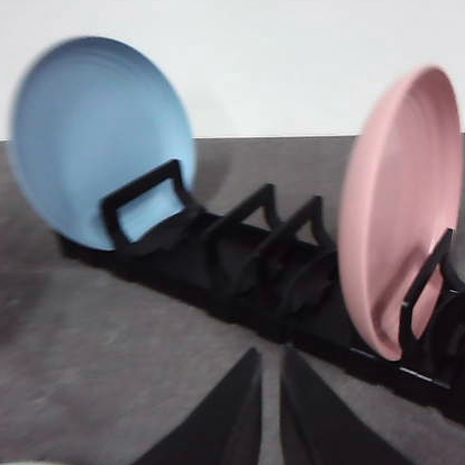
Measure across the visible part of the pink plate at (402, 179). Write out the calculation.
Actual size ≈ 18.3 cm
Opposite edges: (378, 353), (419, 69)
Size in pixels = √((419 - 378)² + (353 - 69)²) = 287 px
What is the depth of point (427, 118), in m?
0.388
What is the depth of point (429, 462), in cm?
31.6
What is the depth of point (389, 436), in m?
0.331
